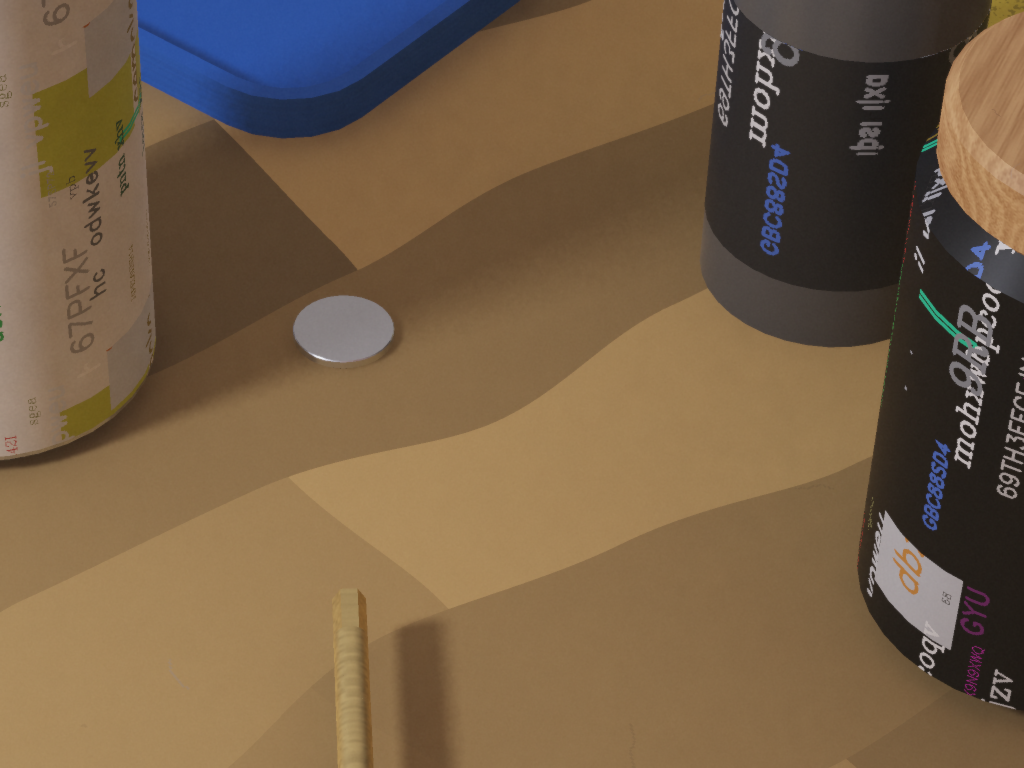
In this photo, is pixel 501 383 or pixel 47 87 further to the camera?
pixel 501 383

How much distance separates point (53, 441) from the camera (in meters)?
0.605

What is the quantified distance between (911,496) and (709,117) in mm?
170

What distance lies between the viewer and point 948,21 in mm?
593

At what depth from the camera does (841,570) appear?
1.951 feet

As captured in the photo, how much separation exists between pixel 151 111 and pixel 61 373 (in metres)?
0.114

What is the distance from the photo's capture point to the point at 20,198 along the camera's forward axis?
56.4cm

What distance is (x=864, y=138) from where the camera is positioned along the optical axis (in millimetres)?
606

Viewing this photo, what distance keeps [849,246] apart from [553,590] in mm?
95

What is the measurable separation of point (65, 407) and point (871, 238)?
6.35 inches

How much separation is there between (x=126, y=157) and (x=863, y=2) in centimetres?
14.0

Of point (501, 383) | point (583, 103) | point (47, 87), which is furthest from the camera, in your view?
point (583, 103)

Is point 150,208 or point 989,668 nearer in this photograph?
point 989,668

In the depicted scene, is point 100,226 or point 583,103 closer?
point 100,226

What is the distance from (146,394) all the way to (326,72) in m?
0.109

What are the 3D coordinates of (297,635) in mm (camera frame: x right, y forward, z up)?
(-39, 578, -46)

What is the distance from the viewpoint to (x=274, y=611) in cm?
58.2

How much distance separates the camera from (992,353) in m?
0.515

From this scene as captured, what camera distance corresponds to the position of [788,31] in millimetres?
595

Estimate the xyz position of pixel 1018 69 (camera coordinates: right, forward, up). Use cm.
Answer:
(8.3, 51.7, 5.2)

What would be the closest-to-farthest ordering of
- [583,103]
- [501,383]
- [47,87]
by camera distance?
1. [47,87]
2. [501,383]
3. [583,103]

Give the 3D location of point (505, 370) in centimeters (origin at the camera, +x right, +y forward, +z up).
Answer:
(-0.1, 63.3, 0.3)

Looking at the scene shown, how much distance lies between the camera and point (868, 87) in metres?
0.598
